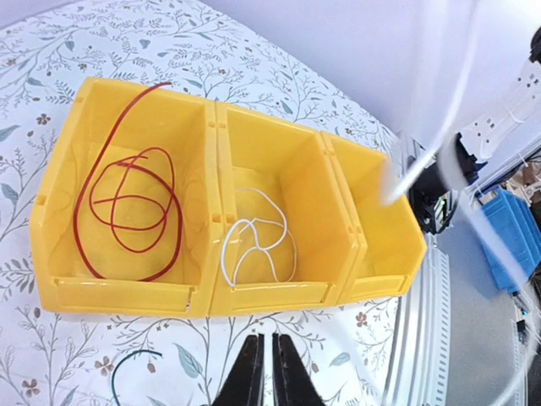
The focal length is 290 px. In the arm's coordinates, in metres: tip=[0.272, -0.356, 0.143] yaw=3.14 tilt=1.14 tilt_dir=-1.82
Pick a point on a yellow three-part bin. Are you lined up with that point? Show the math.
Yellow three-part bin: at (359, 249)
Going straight down, the gripper lands at: (183, 360)
Gap right in the image ≈ 0.122 m
Gap up in the image ≈ 0.092 m
Image right, in the arm's axes = (cos(yaw), sin(yaw)) = (cos(3.14), sin(3.14)) = (-1.000, 0.002)
Image up, in the arm's axes = (-sin(yaw), cos(yaw)) = (-0.002, -1.000)
Move = gap right · image right + gap up · image up = 0.122 · (-1.000, 0.002) + 0.092 · (-0.002, -1.000) = (-0.122, -0.092) m
Goal = tip + move = (0.272, -0.356) + (-0.122, -0.092) = (0.150, -0.448) m
Distance to move = √((-0.122)² + (-0.092)²) = 0.153 m
Lined up (within 0.02 m)? 0.153 ≥ 0.02, so no
